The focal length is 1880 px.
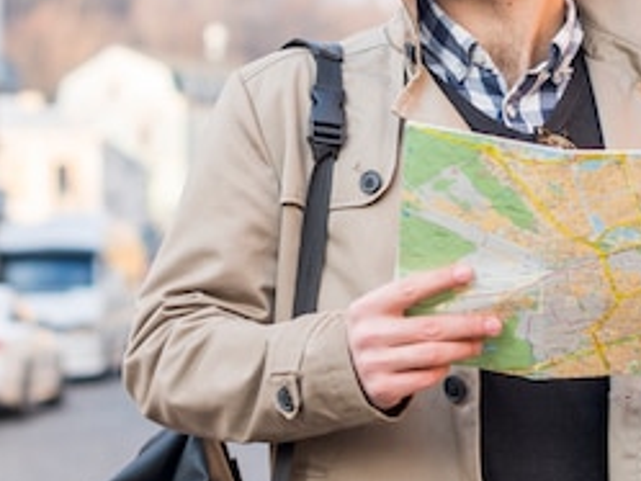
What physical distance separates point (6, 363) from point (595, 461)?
18.5 meters

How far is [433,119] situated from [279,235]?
0.76 ft

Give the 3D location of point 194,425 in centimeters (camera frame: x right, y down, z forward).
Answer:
(-14, 21, 216)

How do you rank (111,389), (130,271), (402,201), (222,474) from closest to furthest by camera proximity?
1. (402,201)
2. (222,474)
3. (111,389)
4. (130,271)

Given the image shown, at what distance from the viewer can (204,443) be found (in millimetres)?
2296

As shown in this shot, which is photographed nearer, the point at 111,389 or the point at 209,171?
the point at 209,171

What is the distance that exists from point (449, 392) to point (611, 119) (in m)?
0.47

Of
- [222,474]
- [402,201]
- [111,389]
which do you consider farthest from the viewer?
[111,389]

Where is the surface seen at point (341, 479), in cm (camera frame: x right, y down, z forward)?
(2, 27, 215)

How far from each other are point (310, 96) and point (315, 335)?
0.34 meters

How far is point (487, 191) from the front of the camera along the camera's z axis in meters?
1.96

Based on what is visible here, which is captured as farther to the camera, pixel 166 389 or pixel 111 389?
pixel 111 389

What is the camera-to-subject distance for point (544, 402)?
2.22 m

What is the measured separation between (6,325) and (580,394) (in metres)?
19.2

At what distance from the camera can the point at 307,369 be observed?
2.04 m

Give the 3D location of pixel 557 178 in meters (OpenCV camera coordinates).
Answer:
(0.24, -0.06, 1.97)

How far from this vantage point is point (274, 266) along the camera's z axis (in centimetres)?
223

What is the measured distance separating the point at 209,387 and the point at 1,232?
30737 millimetres

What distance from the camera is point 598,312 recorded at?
2.02 meters

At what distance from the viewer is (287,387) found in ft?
6.72

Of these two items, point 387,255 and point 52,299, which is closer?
point 387,255

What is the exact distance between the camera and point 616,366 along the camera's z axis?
2050 mm

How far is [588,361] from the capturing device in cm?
203
